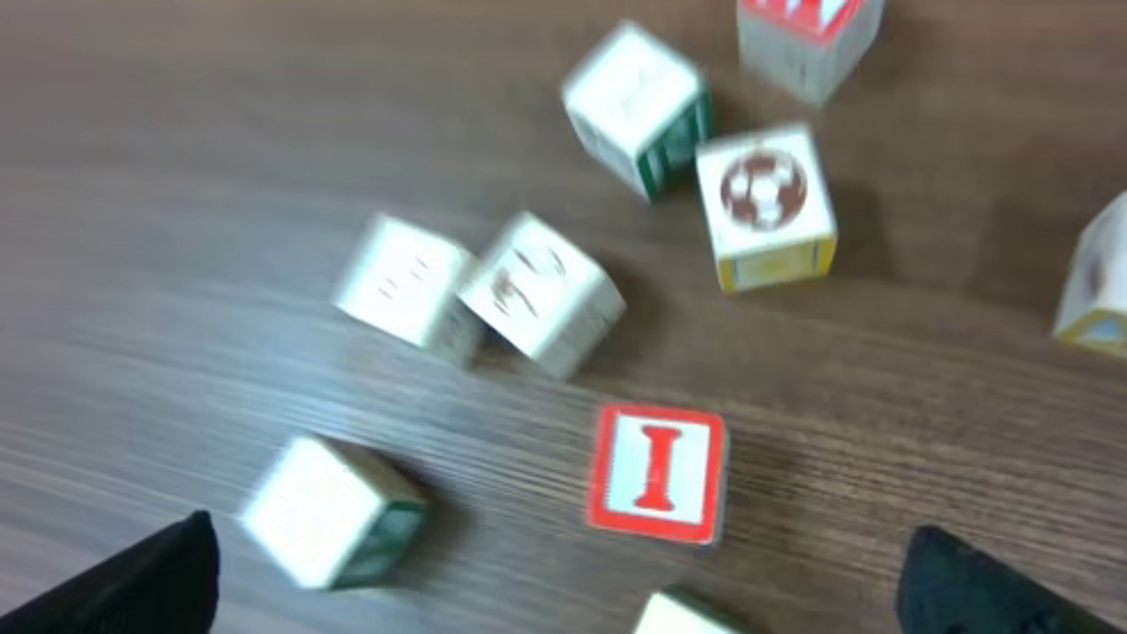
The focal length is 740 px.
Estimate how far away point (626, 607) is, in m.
0.20
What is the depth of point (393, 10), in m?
0.29
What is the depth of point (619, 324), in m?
0.23
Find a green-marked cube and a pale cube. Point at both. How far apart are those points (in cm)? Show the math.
Green-marked cube: pixel (334, 511), depth ≈ 19.8 cm
Pale cube: pixel (760, 179), depth ≈ 19.6 cm
Gap in the image plane ≈ 14.4 cm
Depth gap = 19.8 - 19.6 = 0.2 cm
Straight-line distance = √(gap in the image plane² + depth gap²) = √(14.4² + 0.2²) = 14.4 cm
